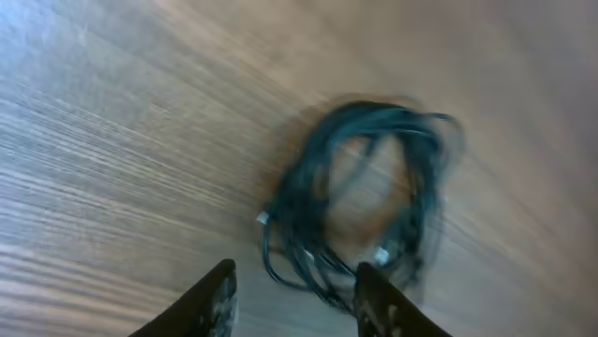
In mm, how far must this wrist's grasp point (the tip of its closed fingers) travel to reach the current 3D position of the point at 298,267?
106

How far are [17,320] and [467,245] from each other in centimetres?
32.3

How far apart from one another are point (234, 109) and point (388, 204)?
5.25 inches

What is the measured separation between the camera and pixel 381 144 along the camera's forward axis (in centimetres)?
21.1

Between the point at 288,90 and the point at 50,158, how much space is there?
11.8cm

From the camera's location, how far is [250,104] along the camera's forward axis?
16.5cm

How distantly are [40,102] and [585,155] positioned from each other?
49.3cm

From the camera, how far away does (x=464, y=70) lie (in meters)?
0.232

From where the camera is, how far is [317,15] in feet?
0.559

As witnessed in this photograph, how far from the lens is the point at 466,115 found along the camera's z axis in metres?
0.243

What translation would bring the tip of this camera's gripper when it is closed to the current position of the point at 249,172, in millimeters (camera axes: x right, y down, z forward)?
(-28, -32, 78)

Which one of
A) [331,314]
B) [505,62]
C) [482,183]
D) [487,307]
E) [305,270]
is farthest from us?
[487,307]

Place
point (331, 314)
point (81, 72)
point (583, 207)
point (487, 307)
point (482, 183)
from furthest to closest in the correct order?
point (583, 207), point (487, 307), point (482, 183), point (331, 314), point (81, 72)

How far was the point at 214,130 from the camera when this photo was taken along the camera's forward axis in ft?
0.523

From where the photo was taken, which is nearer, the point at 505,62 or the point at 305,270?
the point at 305,270

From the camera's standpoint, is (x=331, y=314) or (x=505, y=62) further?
(x=505, y=62)

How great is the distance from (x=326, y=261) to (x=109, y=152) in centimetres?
14.3

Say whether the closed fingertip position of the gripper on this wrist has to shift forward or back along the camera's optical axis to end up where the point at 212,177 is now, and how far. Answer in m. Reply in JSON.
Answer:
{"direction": "forward", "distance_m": 0.069}

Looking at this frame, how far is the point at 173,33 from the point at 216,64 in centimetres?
2.3

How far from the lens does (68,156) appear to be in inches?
5.28

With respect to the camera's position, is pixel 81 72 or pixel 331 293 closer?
pixel 81 72

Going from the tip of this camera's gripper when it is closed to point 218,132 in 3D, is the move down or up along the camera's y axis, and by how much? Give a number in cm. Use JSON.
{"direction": "up", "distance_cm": 5.3}

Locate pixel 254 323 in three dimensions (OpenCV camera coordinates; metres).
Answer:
(-0.030, 0.101, 0.197)

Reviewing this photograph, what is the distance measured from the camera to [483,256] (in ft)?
0.984

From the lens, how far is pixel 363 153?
0.674 ft

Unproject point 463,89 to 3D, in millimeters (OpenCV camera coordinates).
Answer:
(128, -62, 235)

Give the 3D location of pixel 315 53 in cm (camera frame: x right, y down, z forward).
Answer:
(0.9, -6.7, 17.5)
